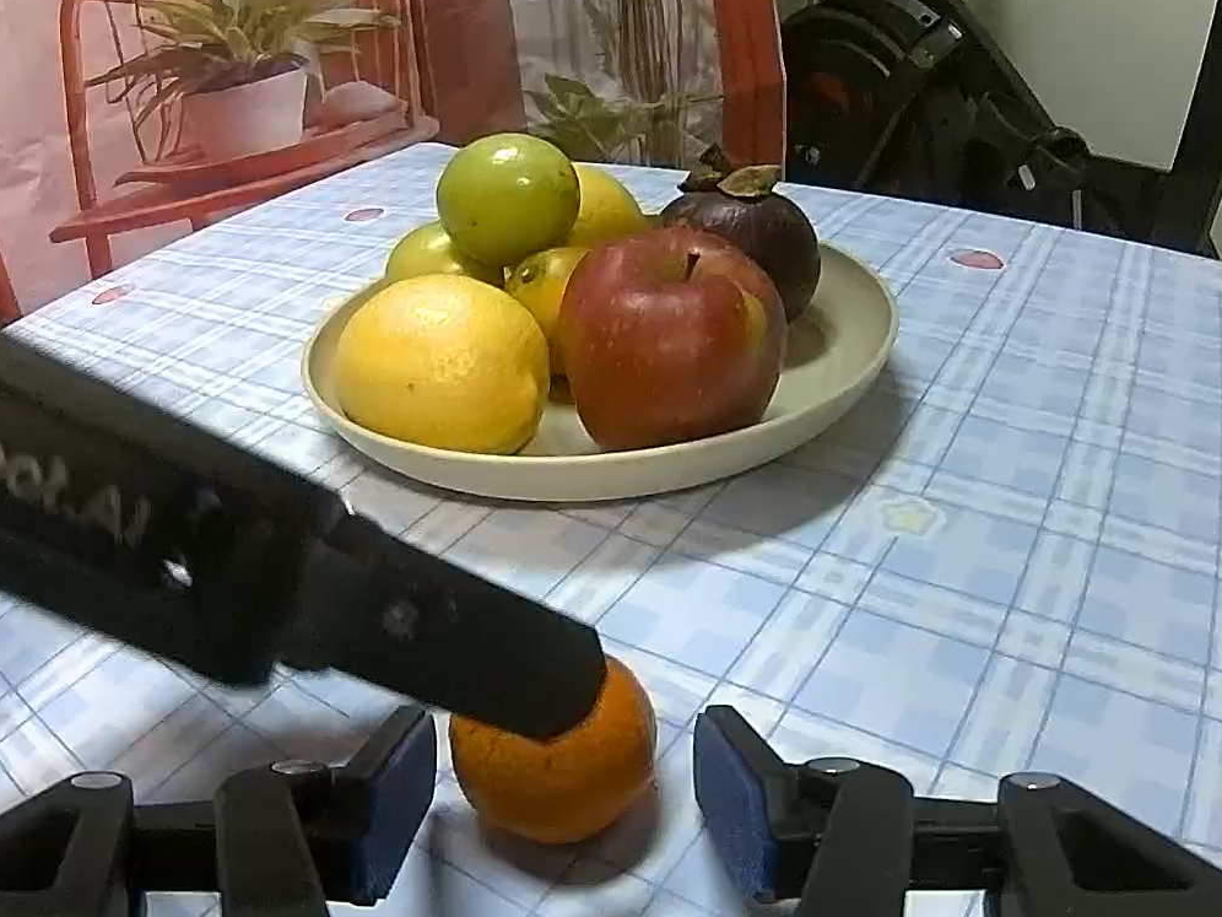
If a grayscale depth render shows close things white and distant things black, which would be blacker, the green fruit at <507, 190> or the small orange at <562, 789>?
The green fruit
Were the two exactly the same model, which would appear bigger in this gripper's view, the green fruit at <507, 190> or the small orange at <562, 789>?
The small orange
